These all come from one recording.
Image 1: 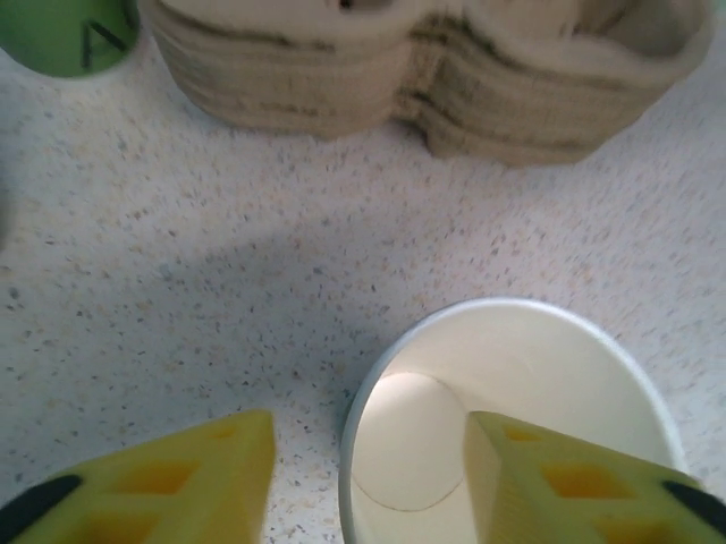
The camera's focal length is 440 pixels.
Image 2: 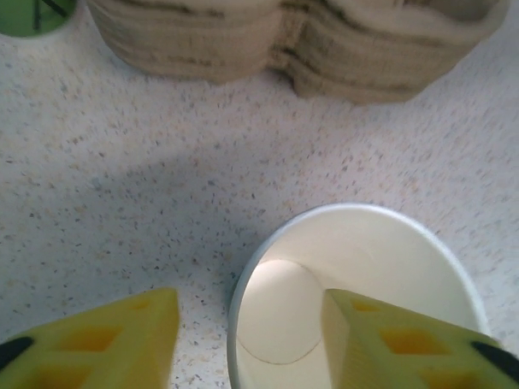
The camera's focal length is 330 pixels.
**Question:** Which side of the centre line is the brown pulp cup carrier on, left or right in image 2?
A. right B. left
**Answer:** A

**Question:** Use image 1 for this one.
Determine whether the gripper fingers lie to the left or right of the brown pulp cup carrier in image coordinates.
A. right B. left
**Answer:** B

